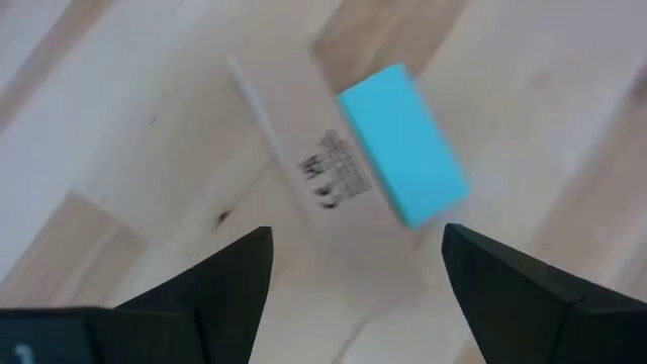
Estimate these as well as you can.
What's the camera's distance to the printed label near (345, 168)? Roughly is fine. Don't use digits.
fourteen centimetres
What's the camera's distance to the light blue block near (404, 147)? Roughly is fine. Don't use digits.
thirteen centimetres
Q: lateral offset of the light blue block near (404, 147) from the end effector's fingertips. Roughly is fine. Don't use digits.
two centimetres to the right
